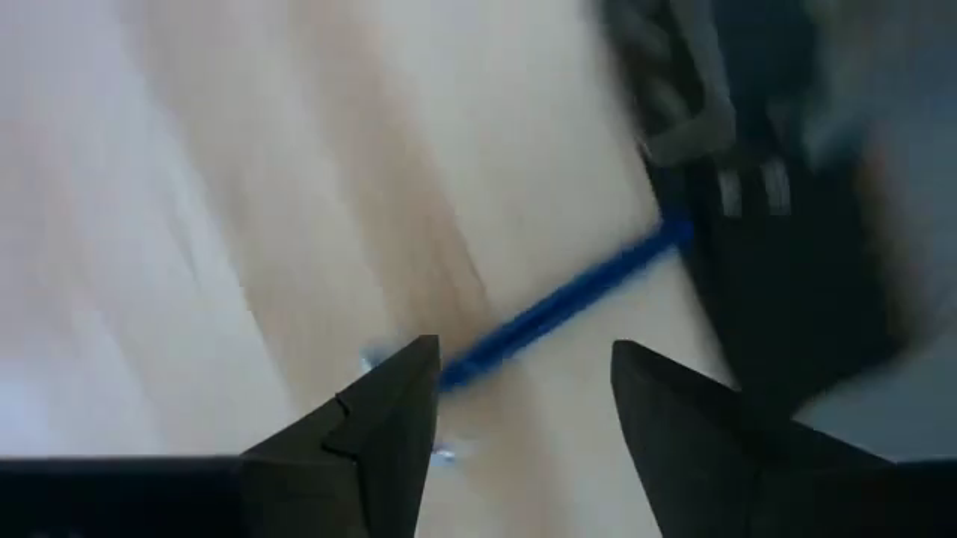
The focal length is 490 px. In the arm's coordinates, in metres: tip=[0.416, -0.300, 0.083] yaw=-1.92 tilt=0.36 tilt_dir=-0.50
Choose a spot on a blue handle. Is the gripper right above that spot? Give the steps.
Blue handle: pixel (568, 305)
Where the gripper would land: (504, 332)
Error right in the picture ≈ 0.021 m
Error up in the picture ≈ 0.009 m
Picture right, in the arm's axes = (cos(yaw), sin(yaw)) = (cos(-1.92), sin(-1.92)) = (-0.342, -0.940)
Picture up, in the arm's axes = (-sin(yaw), cos(yaw)) = (0.940, -0.342)
Move = error right × picture right + error up × picture up = 0.021 × (-0.342, -0.940) + 0.009 × (0.940, -0.342) = (0.001, -0.023) m
Goal = tip + move = (0.416, -0.300) + (0.001, -0.023) = (0.417, -0.323) m
Distance to move = √(0.001² + (-0.023)²) = 0.023 m
Lined up (within 0.02 m)? 0.023 ≥ 0.02, so no
